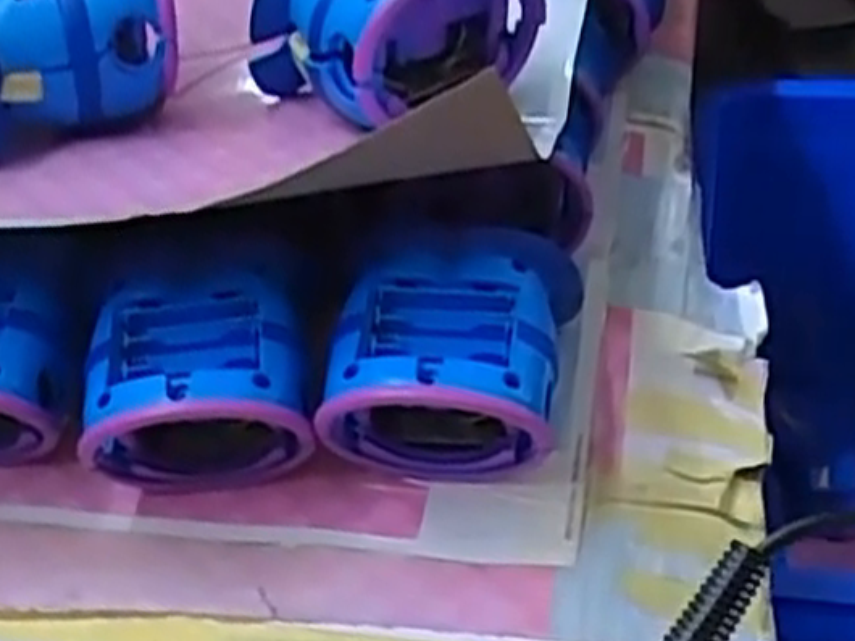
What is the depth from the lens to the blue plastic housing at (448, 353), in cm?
44.5
